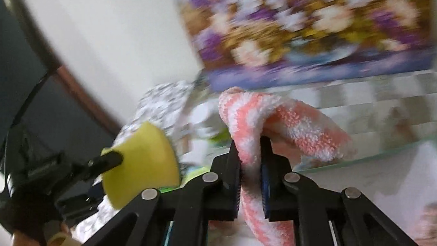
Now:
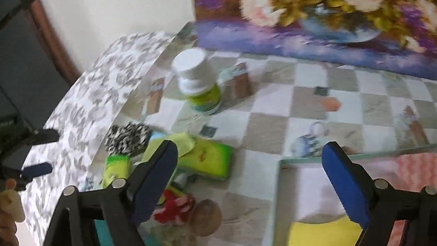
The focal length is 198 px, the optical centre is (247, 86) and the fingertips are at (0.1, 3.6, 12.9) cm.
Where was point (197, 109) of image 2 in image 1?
[218, 145]
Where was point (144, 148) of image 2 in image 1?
[183, 180]
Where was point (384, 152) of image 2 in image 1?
[368, 157]
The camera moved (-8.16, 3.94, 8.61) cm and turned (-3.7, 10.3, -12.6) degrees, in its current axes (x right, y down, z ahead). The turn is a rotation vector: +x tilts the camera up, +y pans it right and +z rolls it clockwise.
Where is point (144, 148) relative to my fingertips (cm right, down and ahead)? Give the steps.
Match in image 1: (183, 180)
Lens distortion: large, but it has little effect on this depth
Corrected for the turn = (183, 180) rotated by (3.7, -10.3, 12.6) degrees = (124, 151)
Shift in x = 124 - 144 = -20 px
Pixels from centre = 124 - 247 = -123 px
Depth = (focal length * move right - pixels from centre * move ahead) / shift = (198 * (-8.16) - (-123) * 8.61) / (-20) = (-1615.68 - (-1059.03)) / (-20) = -556.65 / (-20) = 27.8 cm
Right of the camera ~ -16.6 cm
Down from the camera ~ 9.9 cm
Offset = (right, down, depth) - fingertips = (-16.6, 9.9, 27.8) - (0.1, 3.6, 12.9) = (-16.7, 6.3, 14.9) cm
Between the fingers? no
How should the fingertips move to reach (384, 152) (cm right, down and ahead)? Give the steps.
Match in image 1: (368, 157)
Lens distortion: too large to triangulate
Estimated depth ~ 21.7 cm
Right of the camera ~ 19.0 cm
Down from the camera ~ 9.2 cm
Offset = (right, down, depth) - fingertips = (19.0, 9.2, 21.7) - (0.1, 3.6, 12.9) = (18.9, 5.6, 8.8) cm
Between the fingers? no
